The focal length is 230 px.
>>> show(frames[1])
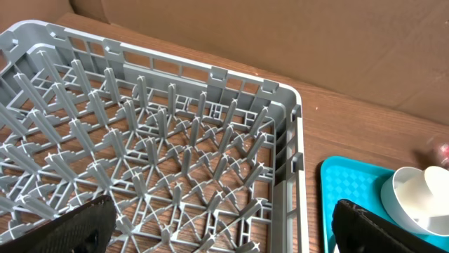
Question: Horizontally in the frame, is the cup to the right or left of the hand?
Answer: right

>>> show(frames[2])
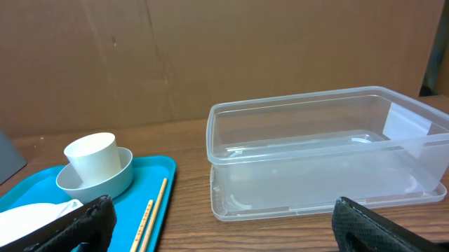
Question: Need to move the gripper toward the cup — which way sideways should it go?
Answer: left

